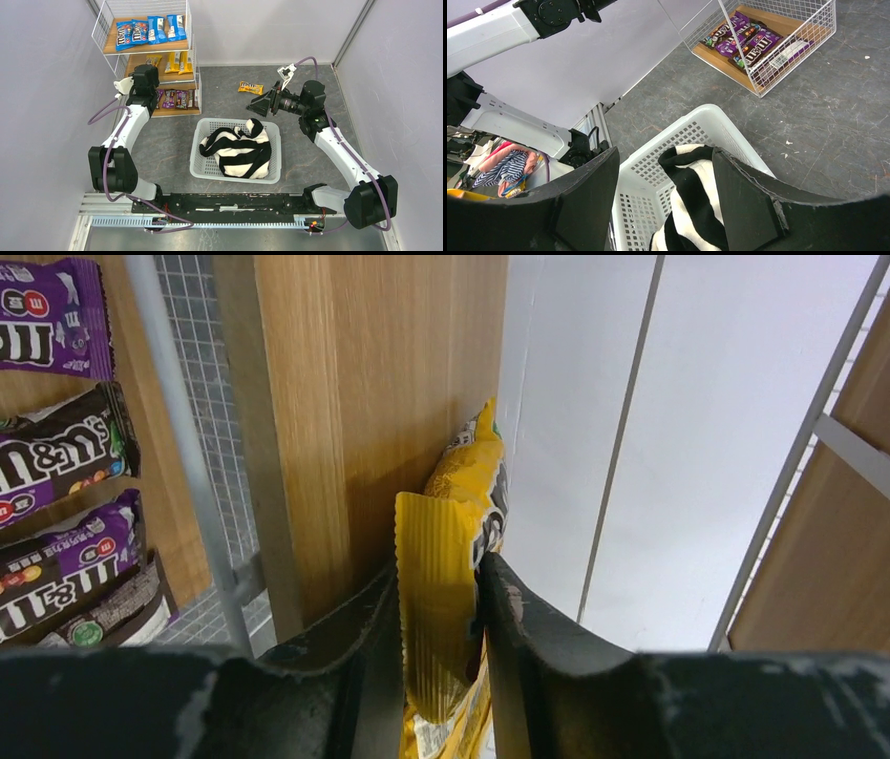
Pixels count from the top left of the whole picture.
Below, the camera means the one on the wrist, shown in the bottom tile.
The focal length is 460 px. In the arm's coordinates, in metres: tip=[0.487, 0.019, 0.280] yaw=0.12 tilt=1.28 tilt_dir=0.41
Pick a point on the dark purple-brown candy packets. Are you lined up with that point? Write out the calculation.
Dark purple-brown candy packets: pixel (54, 455)
Going straight down, the gripper lands at: (401, 556)
Offset right in the picture ≈ 0.030 m (as if seen from straight overhead; perspective puts the point's pixel left of the landing spot)
Offset up in the picture ≈ -0.007 m (as if seen from straight overhead; perspective puts the point's pixel above the landing spot)
Picture right, in the arm's axes = (cos(yaw), sin(yaw)) = (cos(0.12), sin(0.12)) = (0.993, 0.120)
Picture up, in the arm's axes = (-sin(yaw), cos(yaw)) = (-0.120, 0.993)
Move = offset right × picture right + offset up × picture up = 0.030 × (0.993, 0.120) + (-0.007) × (-0.120, 0.993) = (0.031, -0.003) m
New position = tip + move = (0.487, 0.019) + (0.031, -0.003) = (0.518, 0.016) m
Distance to move = √(0.031² + (-0.003)²) = 0.031 m
Lined up (within 0.02 m)? 0.031 ≥ 0.02, so no
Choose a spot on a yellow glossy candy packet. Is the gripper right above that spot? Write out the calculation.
Yellow glossy candy packet: pixel (431, 540)
Going straight down, the gripper lands at: (401, 556)
Offset right in the picture ≈ -0.023 m (as if seen from straight overhead; perspective puts the point's pixel right of the landing spot)
Offset up in the picture ≈ 0.029 m
Picture right, in the arm's axes = (cos(yaw), sin(yaw)) = (cos(0.12), sin(0.12)) = (0.993, 0.120)
Picture up, in the arm's axes = (-sin(yaw), cos(yaw)) = (-0.120, 0.993)
Move = offset right × picture right + offset up × picture up = -0.023 × (0.993, 0.120) + 0.029 × (-0.120, 0.993) = (-0.026, 0.026) m
New position = tip + move = (0.487, 0.019) + (-0.026, 0.026) = (0.461, 0.045) m
Distance to move = √((-0.026)² + 0.026²) = 0.037 m
Lined up (within 0.02 m)? 0.037 ≥ 0.02, so no
